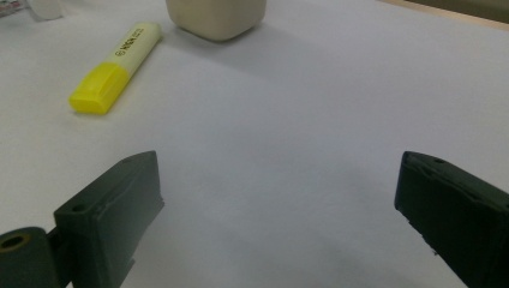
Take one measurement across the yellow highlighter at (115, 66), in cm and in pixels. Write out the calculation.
Real size ≈ 2.2 cm
Edge pixels: (106, 59), (130, 77)
Size in the image = √((130 − 106)² + (77 − 59)²) = 30 px
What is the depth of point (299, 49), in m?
0.246
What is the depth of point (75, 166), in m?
0.147
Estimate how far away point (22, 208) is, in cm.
12.8
